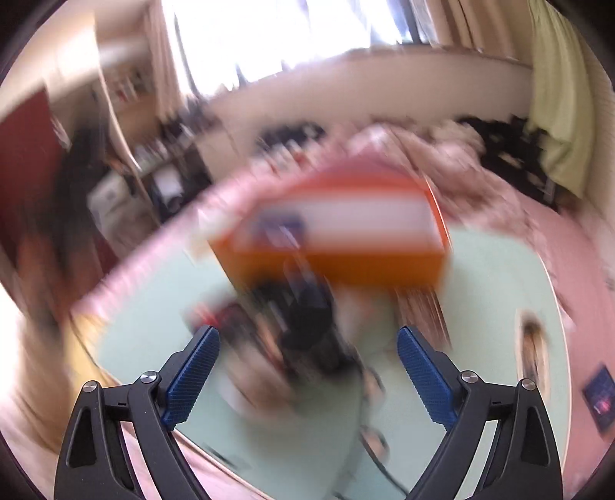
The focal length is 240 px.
Operator: For the blue packet seen at (281, 227) and pixel (191, 440), whose distance to the camera is larger? Reply in plain English.
Robot: Of the blue packet seen at (281, 227) and pixel (191, 440), the one with the larger depth is the blue packet seen at (281, 227).
Operator: Find the depth of pixel (423, 365). Give it in centimeters. Reply in plain English.
Robot: The camera sees pixel (423, 365) at a depth of 7.9cm.
Operator: Which is further off, pixel (175, 184) or pixel (430, 442)? Reply in plain English.
Robot: Between pixel (175, 184) and pixel (430, 442), the object deeper in the scene is pixel (175, 184).
Operator: Is it the case that pixel (278, 169) is closer to the camera than pixel (456, 240)?
Robot: no
Operator: Depth to pixel (265, 403), please. Give it in centimeters. Reply in plain English.
Robot: Seen from the camera, pixel (265, 403) lies at a depth of 17.4cm.
Operator: Work out how far pixel (430, 442) is from the blue packet seen at (281, 227). Give it in centimeters. Reply in plain English.
Robot: The direct distance between pixel (430, 442) and the blue packet seen at (281, 227) works out to 32.2cm.
Operator: How much distance lies between pixel (191, 440) and pixel (175, 184), point to point (centimeters)? Reply in plain English.
Robot: The distance from pixel (191, 440) to pixel (175, 184) is 194.2cm.
